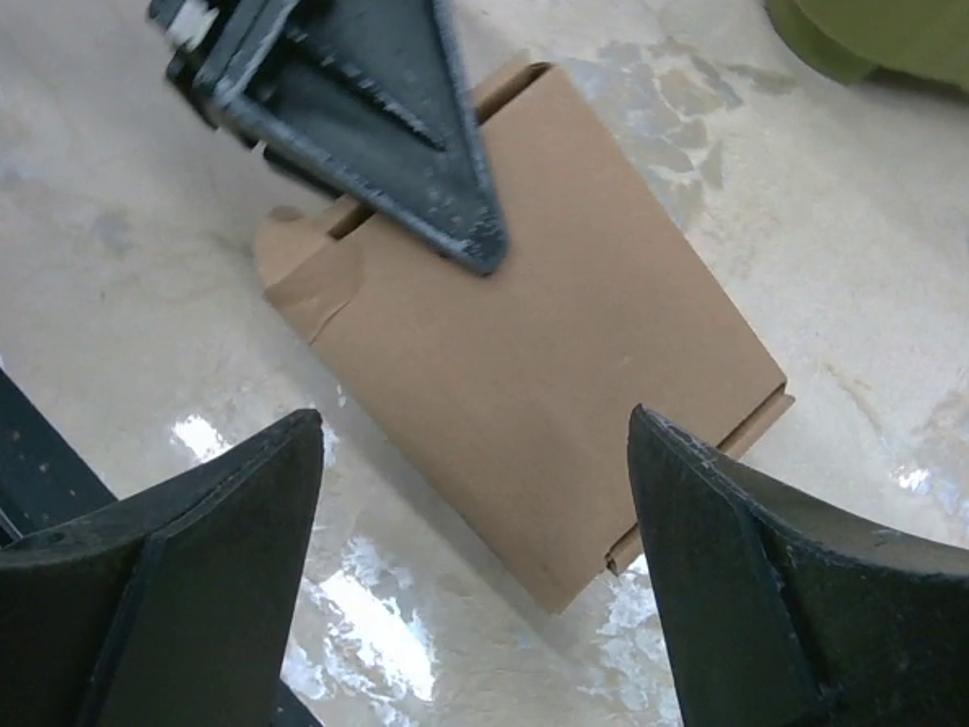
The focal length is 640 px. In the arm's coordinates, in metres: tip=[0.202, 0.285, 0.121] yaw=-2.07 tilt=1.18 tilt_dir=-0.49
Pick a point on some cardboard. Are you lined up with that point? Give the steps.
Cardboard: pixel (504, 380)
Spot straight below the gripper: (475, 450)
Gap right in the picture ≈ 0.009 m
Gap up in the picture ≈ 0.020 m
Picture right, in the arm's axes = (cos(yaw), sin(yaw)) = (cos(-2.07), sin(-2.07)) = (-0.479, -0.878)
Picture up, in the arm's axes = (-sin(yaw), cos(yaw)) = (0.878, -0.479)
Move = gap right × picture right + gap up × picture up = 0.009 × (-0.479, -0.878) + 0.020 × (0.878, -0.479) = (0.013, -0.017) m
Goal = tip + move = (0.202, 0.285) + (0.013, -0.017) = (0.215, 0.268) m
Length of the move = √(0.013² + (-0.017)²) = 0.021 m
Lined up (within 0.02 m)? 0.021 ≥ 0.02, so no
